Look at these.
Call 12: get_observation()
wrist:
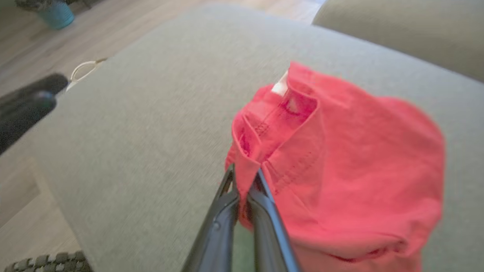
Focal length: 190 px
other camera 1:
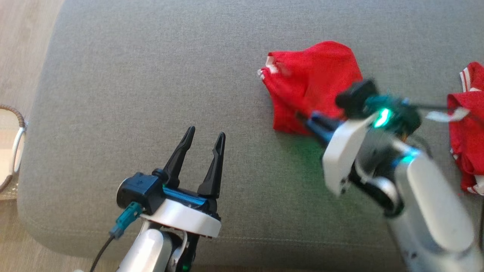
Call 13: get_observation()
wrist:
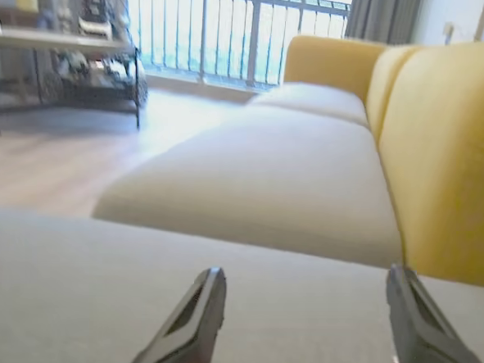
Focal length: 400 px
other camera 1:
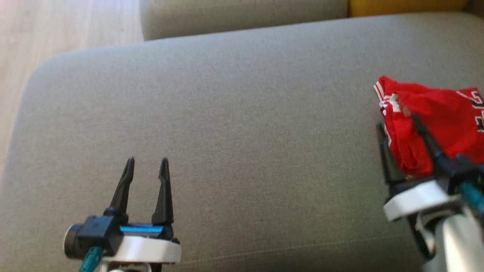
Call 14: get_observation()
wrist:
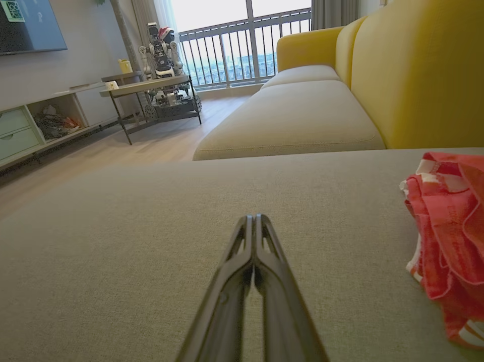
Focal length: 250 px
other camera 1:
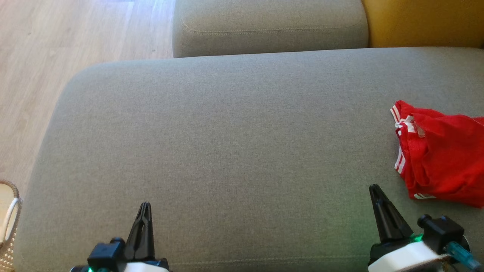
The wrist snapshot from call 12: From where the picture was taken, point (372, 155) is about 16.8cm away.
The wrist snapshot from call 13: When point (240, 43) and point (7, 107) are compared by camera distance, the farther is point (240, 43).
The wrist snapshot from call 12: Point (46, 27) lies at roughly 157.9cm from the camera.
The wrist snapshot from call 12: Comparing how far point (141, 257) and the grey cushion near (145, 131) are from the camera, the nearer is point (141, 257).
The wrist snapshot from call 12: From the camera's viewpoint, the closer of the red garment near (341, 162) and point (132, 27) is the red garment near (341, 162).
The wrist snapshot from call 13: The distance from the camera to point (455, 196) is 57.2cm.
